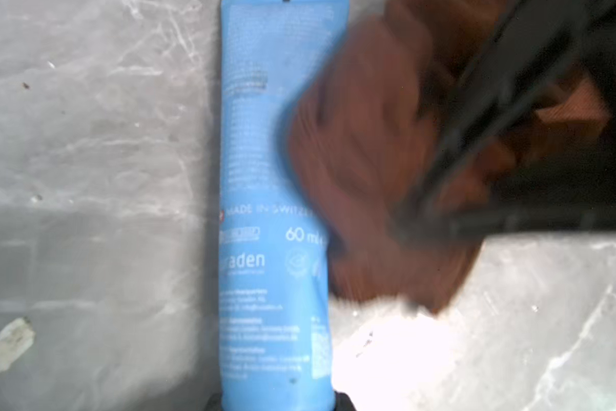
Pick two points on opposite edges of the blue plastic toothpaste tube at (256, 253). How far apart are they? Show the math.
Actual size ≈ 2.8 cm
Edge pixels: (219, 253), (325, 254)
Size in pixels = sqrt((325 - 219)^2 + (254 - 253)^2) = 106 px
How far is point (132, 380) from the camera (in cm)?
9.6
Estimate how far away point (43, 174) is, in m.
0.103
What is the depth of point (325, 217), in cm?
9.3
